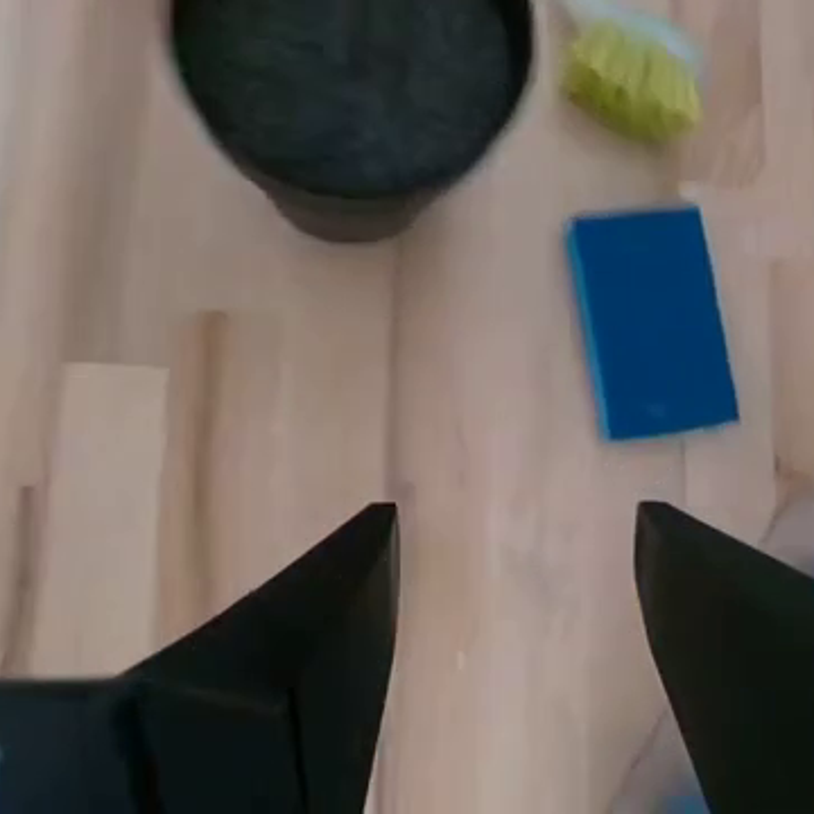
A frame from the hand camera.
- Relative to the blue rectangular sponge, is a leftward gripper move in the camera view a move away from or toward it?
(a) toward
(b) away from
- b
- For the blue rectangular sponge to come late in a sideways sweep across the picture, which side should the sweep start on, right or left?
(a) right
(b) left
- b
